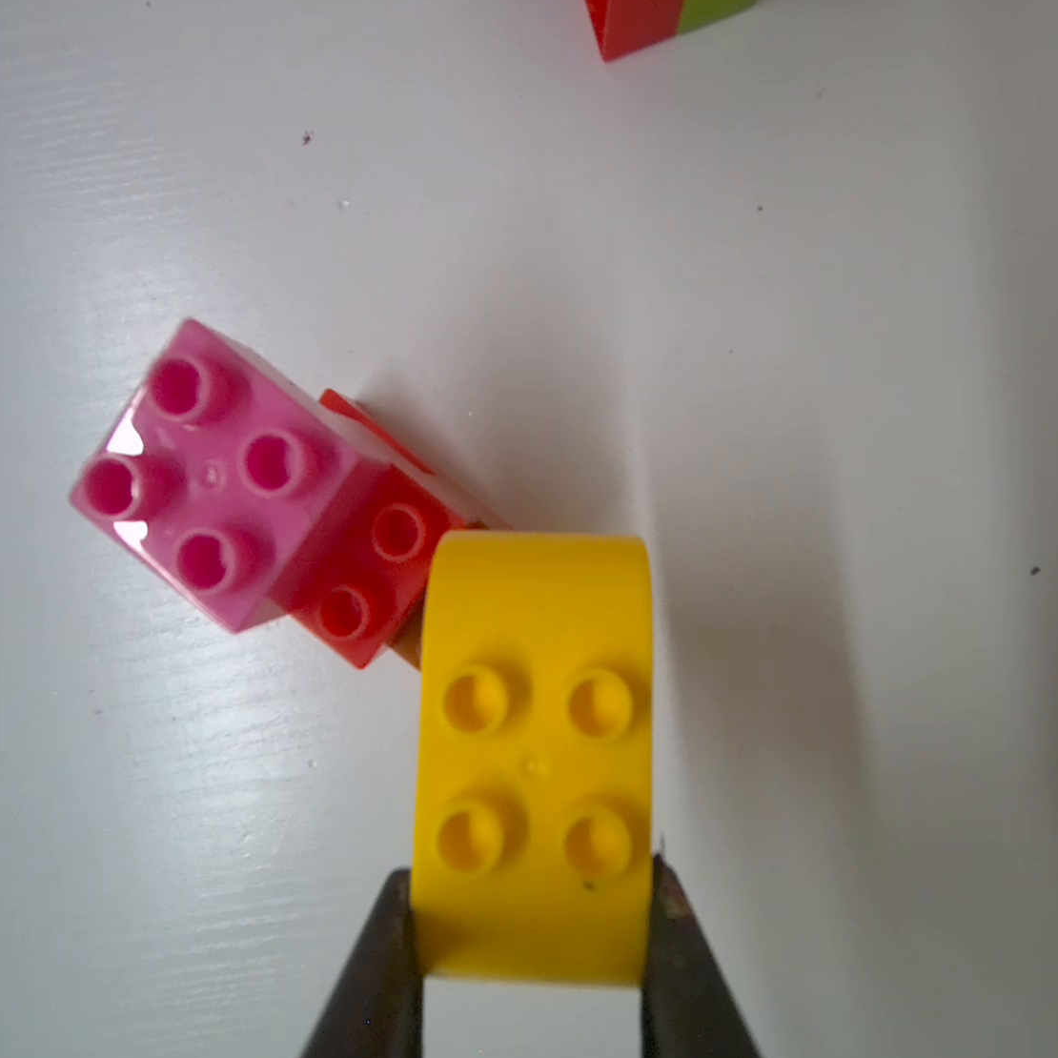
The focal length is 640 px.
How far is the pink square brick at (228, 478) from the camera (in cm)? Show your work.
Actual size ≈ 3.5 cm
Edge pixels: (162, 574), (291, 387)
Apparent size = sqrt((291 - 162)^2 + (574 - 387)^2) = 227 px
Depth = focal length * actual size / apparent size = 640 * 3.5 / 227 = 9.9 cm
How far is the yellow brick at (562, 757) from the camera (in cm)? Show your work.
Actual size ≈ 3.1 cm
Edge pixels: (419, 751), (651, 762)
Apparent size = sqrt((651 - 419)^2 + (762 - 751)^2) = 232 px
Depth = focal length * actual size / apparent size = 640 * 3.1 / 232 = 8.6 cm
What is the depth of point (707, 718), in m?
0.169
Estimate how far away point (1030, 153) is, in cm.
15.7
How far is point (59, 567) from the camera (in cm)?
16.8
